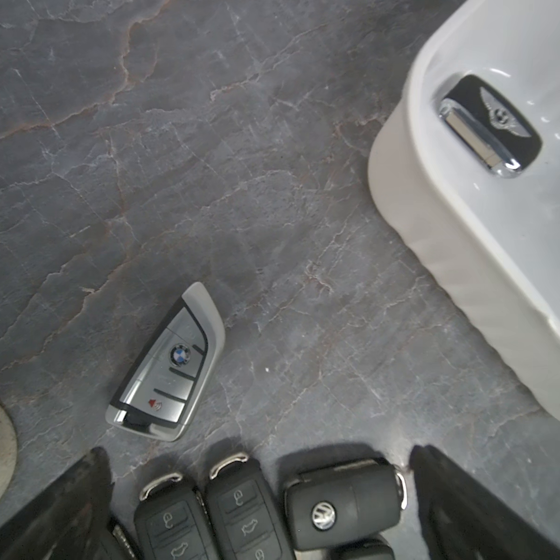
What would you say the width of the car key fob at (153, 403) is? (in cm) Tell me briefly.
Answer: My estimate is 4 cm.
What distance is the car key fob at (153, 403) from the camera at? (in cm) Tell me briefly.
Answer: Somewhere near 16 cm.
